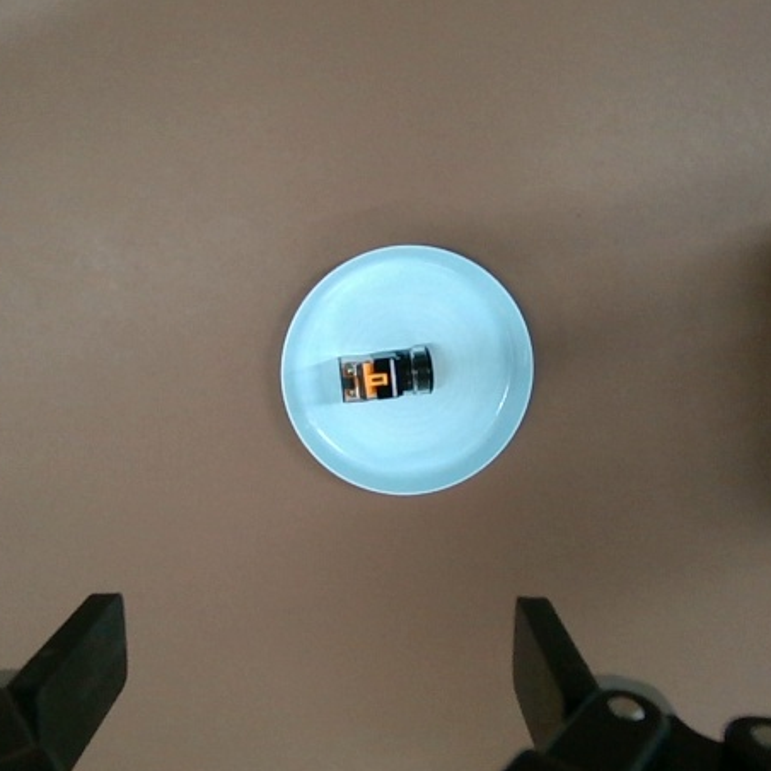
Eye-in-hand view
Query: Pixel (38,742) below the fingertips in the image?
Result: yes
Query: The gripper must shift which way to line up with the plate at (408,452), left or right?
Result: right
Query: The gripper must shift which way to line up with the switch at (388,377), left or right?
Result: right
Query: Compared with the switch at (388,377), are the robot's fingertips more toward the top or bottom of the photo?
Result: bottom
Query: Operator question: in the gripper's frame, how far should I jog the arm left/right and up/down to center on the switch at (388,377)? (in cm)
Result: 2.8 right and 3.9 up
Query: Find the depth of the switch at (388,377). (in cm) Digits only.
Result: 46.4
